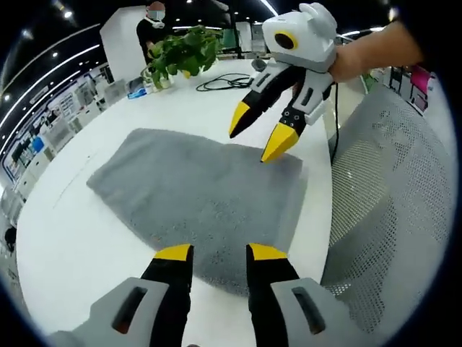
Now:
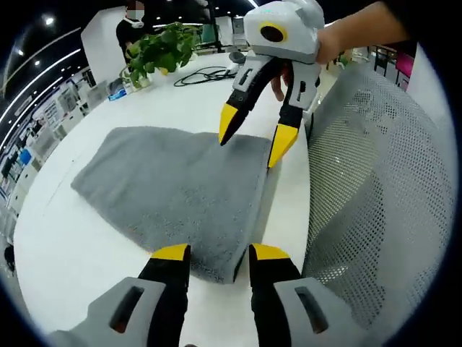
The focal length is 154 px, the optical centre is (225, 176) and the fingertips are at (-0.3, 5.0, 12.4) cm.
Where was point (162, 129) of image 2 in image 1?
[187, 135]
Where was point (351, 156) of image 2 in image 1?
[369, 175]
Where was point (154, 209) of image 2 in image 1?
[180, 220]
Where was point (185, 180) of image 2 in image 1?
[214, 191]
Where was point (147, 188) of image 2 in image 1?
[172, 196]
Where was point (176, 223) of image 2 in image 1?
[205, 237]
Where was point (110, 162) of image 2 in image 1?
[130, 164]
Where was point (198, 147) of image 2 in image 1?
[226, 158]
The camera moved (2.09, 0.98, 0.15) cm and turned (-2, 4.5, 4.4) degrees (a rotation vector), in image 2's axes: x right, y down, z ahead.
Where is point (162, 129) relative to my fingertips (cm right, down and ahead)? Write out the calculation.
Same point in image 1: (187, 135)
Lens distortion: small
Corrected for the turn = (187, 135) rotated by (2, -4.5, -4.4) degrees = (170, 132)
Parallax in x = 170 − 162 = 8 px, too small to triangulate
Estimated depth ≈ 26.4 cm
Right of the camera ≈ -12.0 cm
Down from the camera ≈ -8.9 cm
From the fingertips = (right, down, depth) − fingertips = (-12.0, -8.9, 26.4) − (-0.3, 5.0, 12.4) = (-11.7, -13.9, 14.0) cm
Between the fingers? no
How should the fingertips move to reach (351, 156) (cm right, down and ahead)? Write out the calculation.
Same point in image 1: (369, 175)
Lens distortion: too large to triangulate
Estimated depth ≈ 13.5 cm
Right of the camera ≈ 14.9 cm
Down from the camera ≈ -2.4 cm
From the fingertips = (right, down, depth) − fingertips = (14.9, -2.4, 13.5) − (-0.3, 5.0, 12.4) = (15.2, -7.4, 1.1) cm
Between the fingers? no
